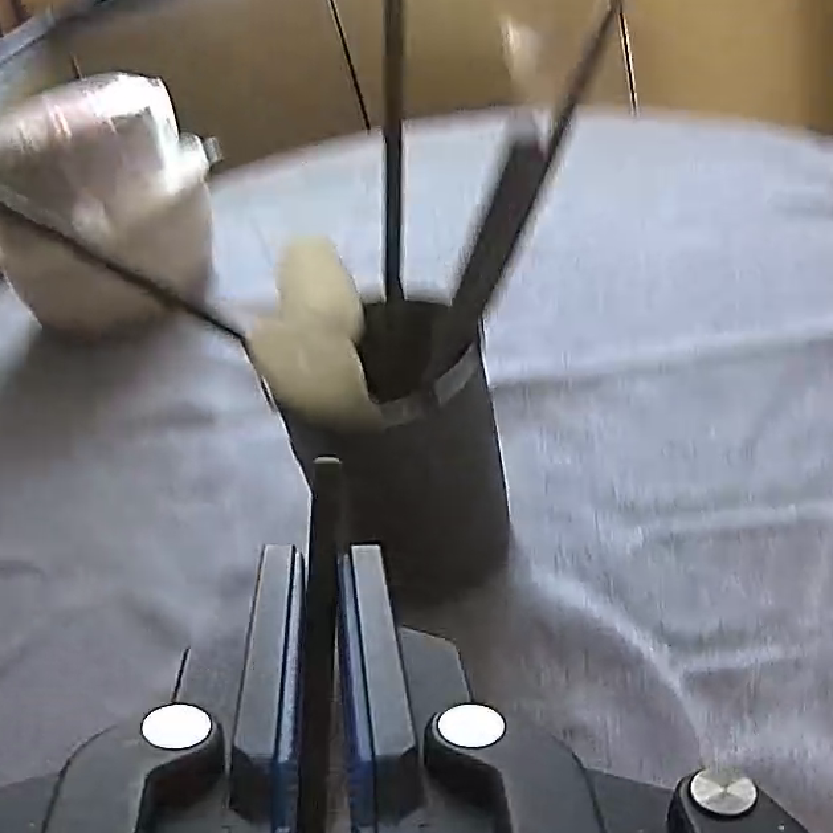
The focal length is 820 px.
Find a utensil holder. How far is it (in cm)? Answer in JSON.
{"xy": [425, 474], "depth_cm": 27.6}
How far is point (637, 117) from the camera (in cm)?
63.9
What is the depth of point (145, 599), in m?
0.361
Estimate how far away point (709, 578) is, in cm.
28.1
